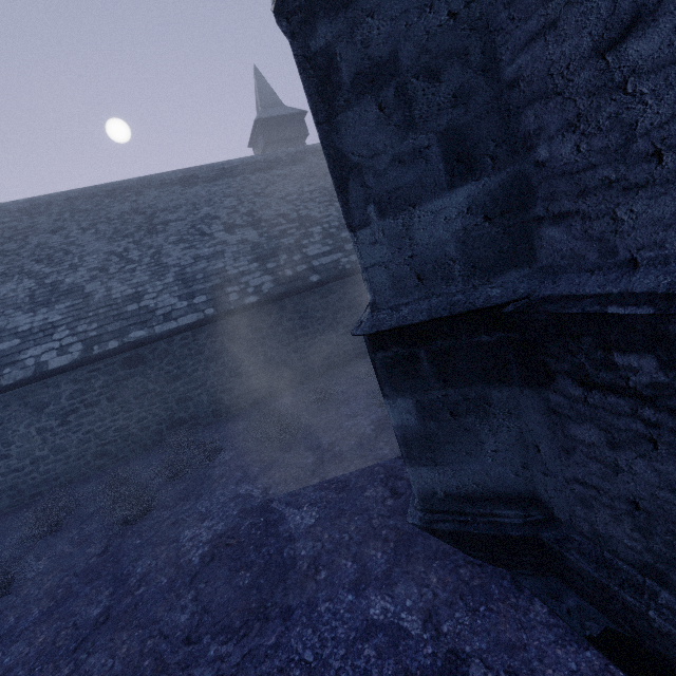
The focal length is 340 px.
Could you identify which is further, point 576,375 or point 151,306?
point 151,306

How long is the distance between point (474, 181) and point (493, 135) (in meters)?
0.29

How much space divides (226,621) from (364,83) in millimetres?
5104

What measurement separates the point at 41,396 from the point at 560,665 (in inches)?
416

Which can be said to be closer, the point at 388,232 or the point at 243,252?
the point at 388,232

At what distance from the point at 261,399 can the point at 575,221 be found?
30.2 feet

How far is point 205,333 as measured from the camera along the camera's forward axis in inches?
370

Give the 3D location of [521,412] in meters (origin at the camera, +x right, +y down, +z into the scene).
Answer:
(1.48, 0.60, 2.72)

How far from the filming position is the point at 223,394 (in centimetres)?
970

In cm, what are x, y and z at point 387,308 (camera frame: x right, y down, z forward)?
(43, -25, 296)

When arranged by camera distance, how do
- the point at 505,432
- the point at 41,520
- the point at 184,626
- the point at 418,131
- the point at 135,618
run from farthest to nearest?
the point at 41,520 > the point at 135,618 > the point at 184,626 > the point at 505,432 > the point at 418,131

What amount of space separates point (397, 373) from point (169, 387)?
8.06 meters

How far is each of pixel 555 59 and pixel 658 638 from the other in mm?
3569

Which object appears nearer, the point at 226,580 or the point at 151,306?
the point at 226,580

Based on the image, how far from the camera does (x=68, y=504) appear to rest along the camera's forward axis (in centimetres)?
711

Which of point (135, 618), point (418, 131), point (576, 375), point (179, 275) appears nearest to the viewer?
point (576, 375)

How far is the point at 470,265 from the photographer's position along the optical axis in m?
2.62

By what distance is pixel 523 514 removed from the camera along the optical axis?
3008 mm

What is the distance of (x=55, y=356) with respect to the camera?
8.34 metres

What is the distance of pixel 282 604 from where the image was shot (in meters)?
3.48

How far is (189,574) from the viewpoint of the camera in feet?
14.1

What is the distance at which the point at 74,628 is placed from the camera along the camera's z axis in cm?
403

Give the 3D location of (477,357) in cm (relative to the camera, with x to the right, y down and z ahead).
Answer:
(113, 16, 272)
